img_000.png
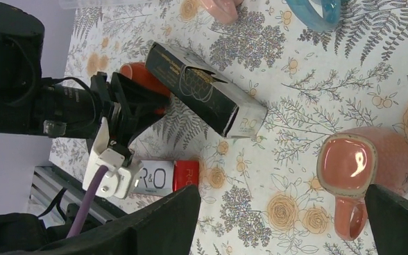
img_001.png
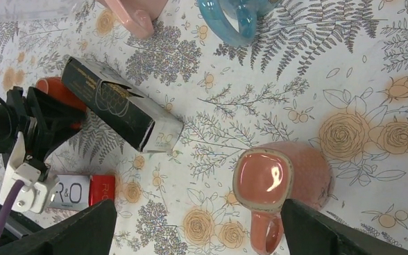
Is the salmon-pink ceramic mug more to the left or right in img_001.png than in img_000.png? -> Left
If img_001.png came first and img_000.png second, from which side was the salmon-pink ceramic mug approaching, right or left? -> Left
